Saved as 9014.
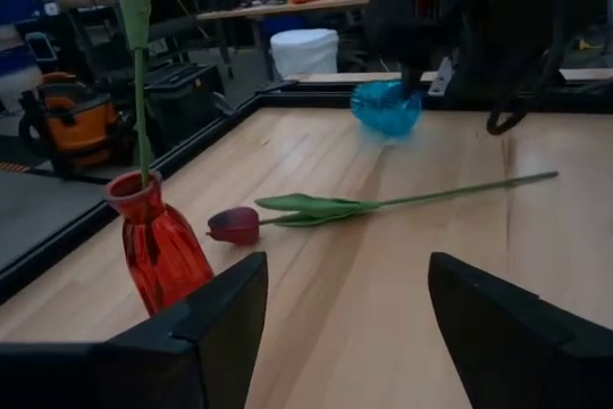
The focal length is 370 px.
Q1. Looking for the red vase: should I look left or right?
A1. left

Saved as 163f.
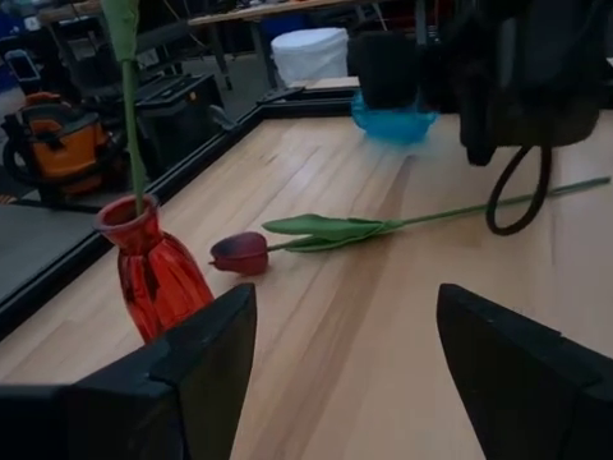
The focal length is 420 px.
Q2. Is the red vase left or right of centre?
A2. left

